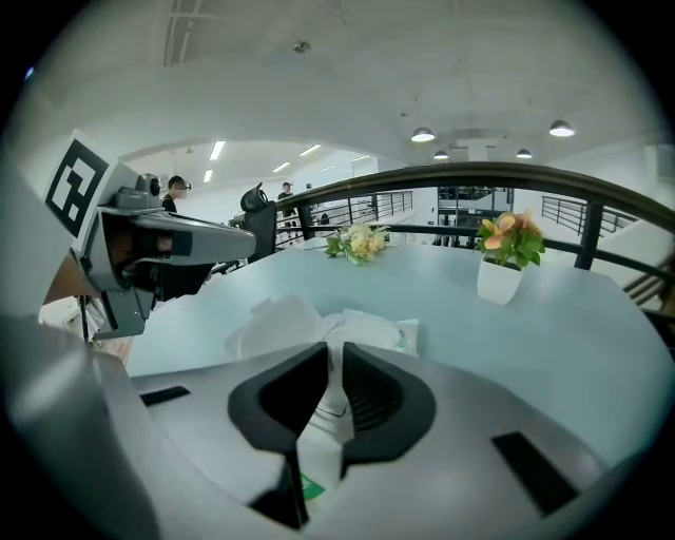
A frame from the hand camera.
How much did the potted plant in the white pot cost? Can't tell from the photo.
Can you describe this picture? A fisheye view past a gripper's black jaws shows a pale table with flowers and some white items on it, beside a dark railing in a large indoor space.
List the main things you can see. Table, flowers, white pot, railing, gripper, ceiling lamps, people.
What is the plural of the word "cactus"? Cacti or cactuses.
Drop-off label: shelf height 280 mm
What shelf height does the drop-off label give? The label gives a shelf height of 280 mm.
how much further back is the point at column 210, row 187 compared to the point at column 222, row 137 262.0 centimetres
